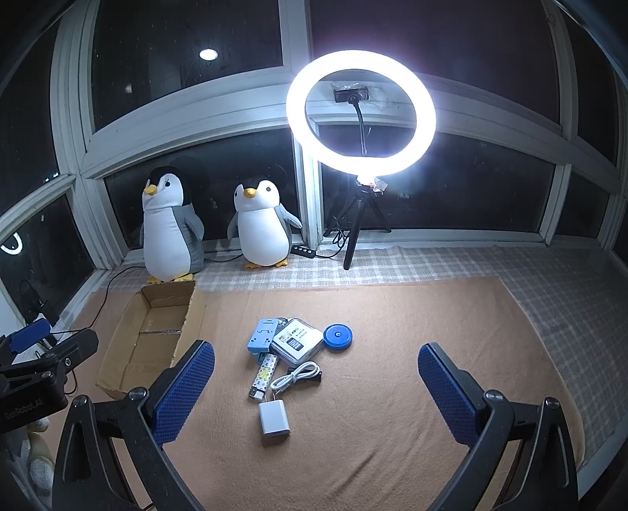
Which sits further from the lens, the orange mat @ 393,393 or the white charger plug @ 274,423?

the orange mat

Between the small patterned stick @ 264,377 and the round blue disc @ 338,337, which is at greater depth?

the round blue disc

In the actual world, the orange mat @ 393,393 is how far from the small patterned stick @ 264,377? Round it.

0.19 metres

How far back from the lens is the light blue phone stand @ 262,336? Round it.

0.38 metres

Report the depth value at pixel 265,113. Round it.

0.42 metres

